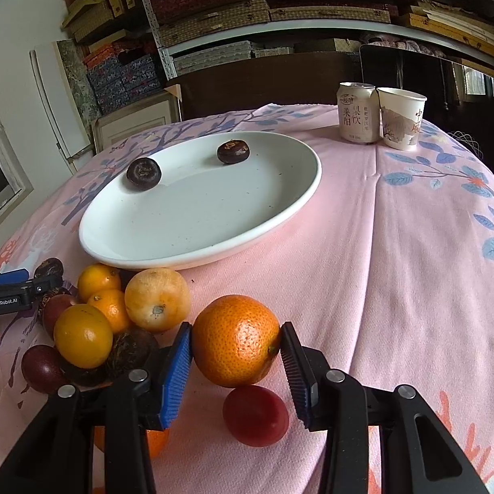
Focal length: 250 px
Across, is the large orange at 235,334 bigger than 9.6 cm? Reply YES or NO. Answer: NO
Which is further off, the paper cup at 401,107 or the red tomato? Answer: the paper cup
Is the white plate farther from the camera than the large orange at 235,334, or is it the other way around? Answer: the white plate
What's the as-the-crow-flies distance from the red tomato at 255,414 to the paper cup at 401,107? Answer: roughly 35.6 cm
